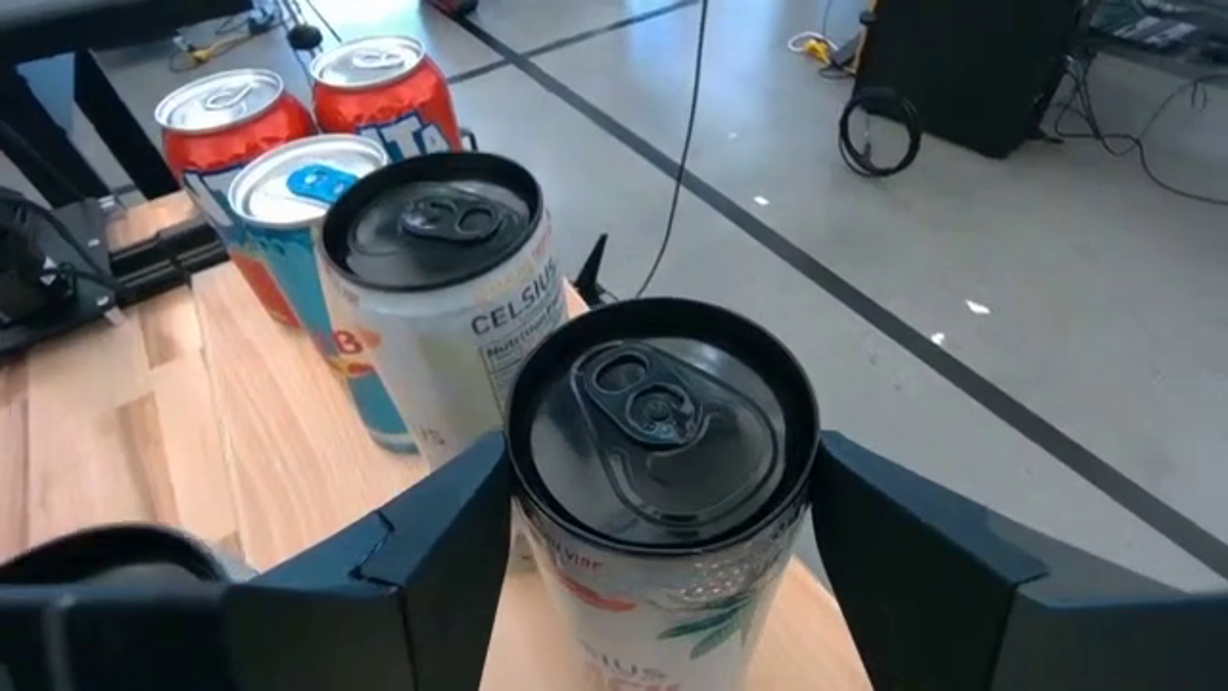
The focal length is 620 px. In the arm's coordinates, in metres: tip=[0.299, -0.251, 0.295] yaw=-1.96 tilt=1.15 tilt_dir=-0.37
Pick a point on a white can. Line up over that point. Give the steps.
White can: pixel (662, 411)
Going straight down, the gripper lands at: (667, 454)
Gap right in the image ≈ 0.000 m
Gap up in the image ≈ 0.005 m
Image right, in the arm's axes = (cos(yaw), sin(yaw)) = (cos(-1.96), sin(-1.96)) = (-0.379, -0.925)
Image up, in the arm's axes = (-sin(yaw), cos(yaw)) = (0.925, -0.379)
Move = gap right × image right + gap up × image up = 0.000 × (-0.379, -0.925) + 0.005 × (0.925, -0.379) = (0.005, -0.002) m
New position = tip + move = (0.299, -0.251) + (0.005, -0.002) = (0.304, -0.253) m
Length of the move = √(0.005² + (-0.002)²) = 0.005 m
Lined up before moving (within 0.02 m)? 0.005 < 0.02, so yes
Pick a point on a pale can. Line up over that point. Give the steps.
Pale can: pixel (432, 271)
Going straight down, the gripper lands at: (667, 454)
Gap right in the image ≈ -0.051 m
Gap up in the image ≈ 0.051 m
Image right, in the arm's axes = (cos(yaw), sin(yaw)) = (cos(-1.96), sin(-1.96)) = (-0.379, -0.925)
Image up, in the arm's axes = (-sin(yaw), cos(yaw)) = (0.925, -0.379)
Move = gap right × image right + gap up × image up = -0.051 × (-0.379, -0.925) + 0.051 × (0.925, -0.379) = (0.067, 0.028) m
New position = tip + move = (0.299, -0.251) + (0.067, 0.028) = (0.366, -0.223) m
Length of the move = √(0.067² + 0.028²) = 0.073 m
Lined up before moving (within 0.02 m)? 0.073 ≥ 0.02, so no
